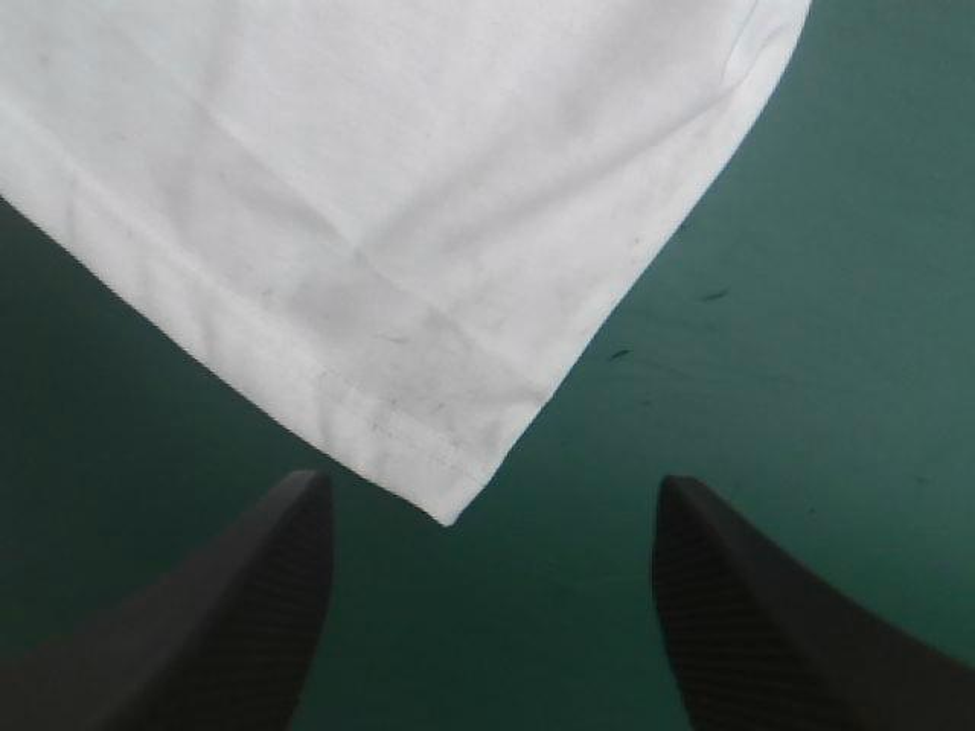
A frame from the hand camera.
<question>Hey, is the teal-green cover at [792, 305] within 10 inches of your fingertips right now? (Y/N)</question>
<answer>Y.</answer>
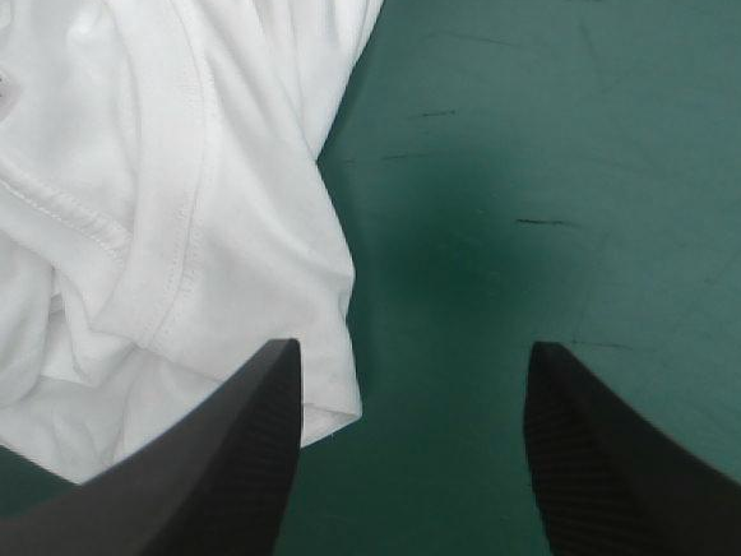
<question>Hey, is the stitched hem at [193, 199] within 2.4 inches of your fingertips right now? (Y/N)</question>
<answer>N.</answer>
